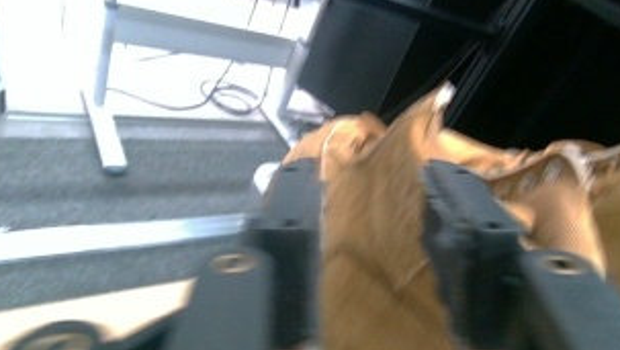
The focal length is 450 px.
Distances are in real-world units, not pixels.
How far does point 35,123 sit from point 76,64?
12.52 inches

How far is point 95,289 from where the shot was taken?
109.6cm

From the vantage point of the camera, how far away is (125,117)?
166.3 centimetres

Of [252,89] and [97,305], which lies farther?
[252,89]

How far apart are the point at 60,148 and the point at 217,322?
1553 millimetres

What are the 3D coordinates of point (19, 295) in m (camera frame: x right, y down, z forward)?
(-0.647, 0.272, 1.022)

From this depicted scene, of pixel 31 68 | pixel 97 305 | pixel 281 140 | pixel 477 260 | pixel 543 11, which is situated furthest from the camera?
pixel 281 140

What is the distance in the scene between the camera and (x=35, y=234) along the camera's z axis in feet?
3.787

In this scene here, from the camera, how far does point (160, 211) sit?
137.6 centimetres

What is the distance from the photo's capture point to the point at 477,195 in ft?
0.316

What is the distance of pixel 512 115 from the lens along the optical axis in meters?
1.519

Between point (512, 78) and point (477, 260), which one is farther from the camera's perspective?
point (512, 78)

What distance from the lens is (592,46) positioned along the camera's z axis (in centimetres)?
129.9

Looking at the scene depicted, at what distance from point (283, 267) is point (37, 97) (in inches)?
68.87

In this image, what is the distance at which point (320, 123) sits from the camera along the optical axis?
221.0 cm

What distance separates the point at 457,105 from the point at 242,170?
818 mm

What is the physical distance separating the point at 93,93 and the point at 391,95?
1097 mm

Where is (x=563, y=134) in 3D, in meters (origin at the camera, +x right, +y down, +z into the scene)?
(0.833, -0.135, 1.403)

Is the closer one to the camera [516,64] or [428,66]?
[516,64]

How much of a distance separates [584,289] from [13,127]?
5.402 feet

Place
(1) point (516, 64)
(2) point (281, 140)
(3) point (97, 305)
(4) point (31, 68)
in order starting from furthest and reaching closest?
(2) point (281, 140)
(4) point (31, 68)
(1) point (516, 64)
(3) point (97, 305)

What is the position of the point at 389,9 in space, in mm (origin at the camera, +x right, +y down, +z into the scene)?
(219, -449, 1219)

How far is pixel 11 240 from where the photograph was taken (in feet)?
3.667
